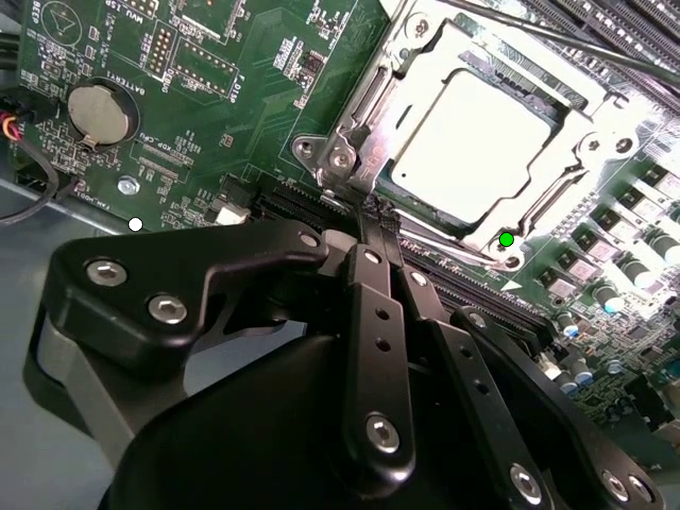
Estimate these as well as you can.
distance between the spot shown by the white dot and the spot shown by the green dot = 5.7 inches.
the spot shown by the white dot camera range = 6.7 inches.
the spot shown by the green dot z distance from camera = 6.2 inches.
